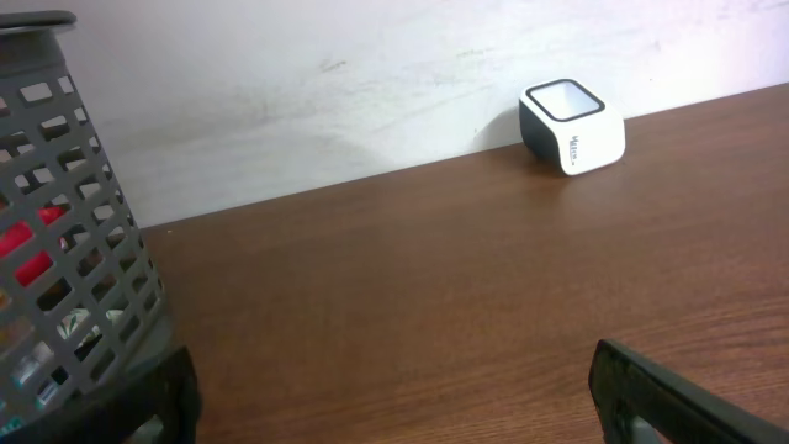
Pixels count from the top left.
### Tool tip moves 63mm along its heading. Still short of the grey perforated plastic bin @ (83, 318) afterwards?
yes

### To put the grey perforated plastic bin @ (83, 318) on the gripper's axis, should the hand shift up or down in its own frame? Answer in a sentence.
To aim directly at the grey perforated plastic bin @ (83, 318), the end effector must shift, in its own frame, down.

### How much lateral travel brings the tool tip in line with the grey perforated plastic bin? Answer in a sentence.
Measured sideways from the fingers, the position of the grey perforated plastic bin is 226mm to the left.

